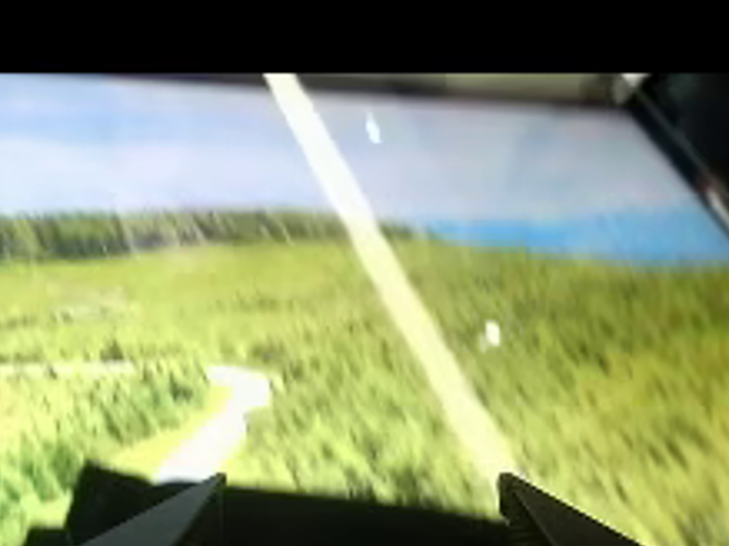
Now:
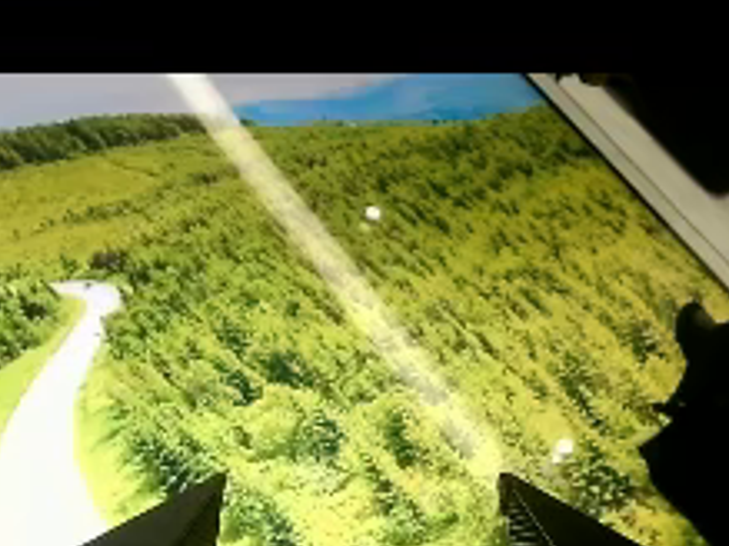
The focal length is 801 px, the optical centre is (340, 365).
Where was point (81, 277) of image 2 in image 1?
[235, 365]
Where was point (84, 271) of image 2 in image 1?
[241, 359]
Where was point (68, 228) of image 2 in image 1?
[234, 313]
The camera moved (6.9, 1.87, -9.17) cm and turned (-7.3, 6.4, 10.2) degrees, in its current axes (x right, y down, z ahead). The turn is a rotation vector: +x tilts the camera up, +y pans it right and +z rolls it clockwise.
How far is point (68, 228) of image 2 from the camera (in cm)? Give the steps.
Match in image 1: (234, 313)
Lens distortion: small
Corrected for the turn = (234, 313) rotated by (7.3, -6.4, -10.2) degrees = (122, 236)
Parallax in x = 122 − 68 = 54 px
Pixels from centre = 122 − 340 = -218 px
Depth = (focal length × move right − pixels from centre × move ahead) / parallax = (801 × 6.9 − (-218) × (-9.17)) / 54 = (5526.9 − 1999.06) / 54 = 3527.84 / 54 = 65.3 cm
